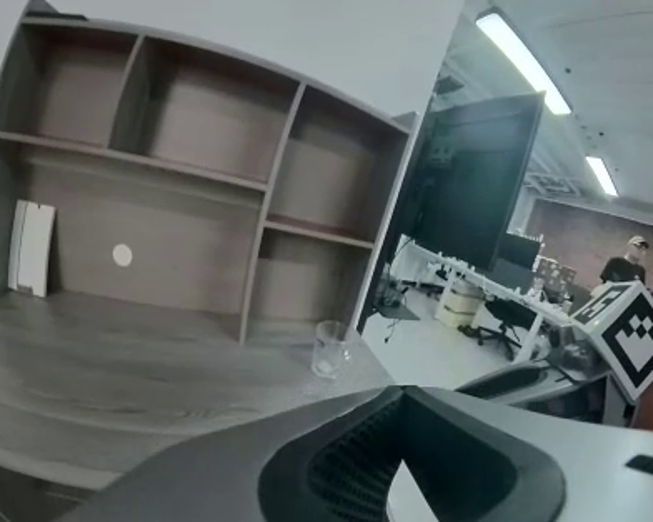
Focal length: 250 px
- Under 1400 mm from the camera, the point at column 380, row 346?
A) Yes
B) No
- B
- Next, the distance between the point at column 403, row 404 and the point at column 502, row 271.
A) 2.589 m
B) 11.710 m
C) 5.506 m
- A
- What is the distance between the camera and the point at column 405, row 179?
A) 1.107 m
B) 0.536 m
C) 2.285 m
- A
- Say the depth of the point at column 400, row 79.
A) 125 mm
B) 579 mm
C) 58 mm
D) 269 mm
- B
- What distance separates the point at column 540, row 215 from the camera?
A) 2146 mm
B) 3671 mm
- B
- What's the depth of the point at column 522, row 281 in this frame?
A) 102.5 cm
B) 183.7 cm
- B
